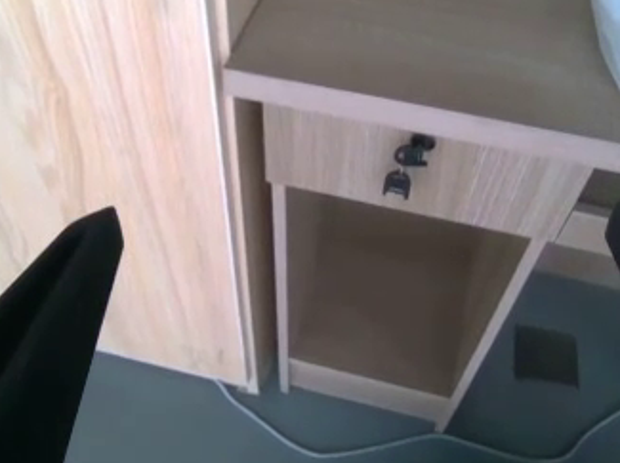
### Next: overall length of the locked drawer at (491, 189).
A: 293 mm B: 208 mm
A

### Distance of the locked drawer at (491, 189) from the lens?
A: 1147 mm B: 584 mm
B

